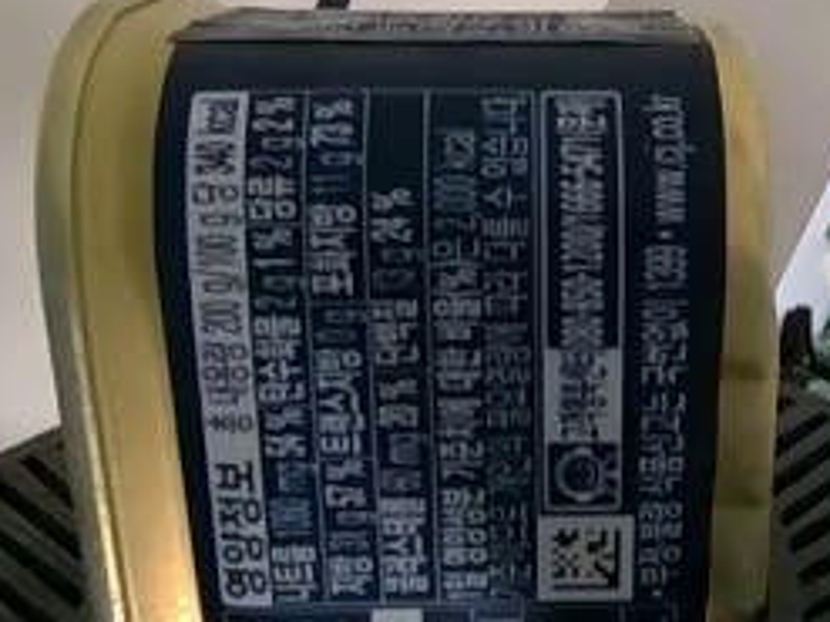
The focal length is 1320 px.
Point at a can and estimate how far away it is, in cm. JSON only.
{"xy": [438, 509], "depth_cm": 9.4}
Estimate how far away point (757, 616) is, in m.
0.10
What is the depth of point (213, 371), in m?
0.09
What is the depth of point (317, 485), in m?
0.09
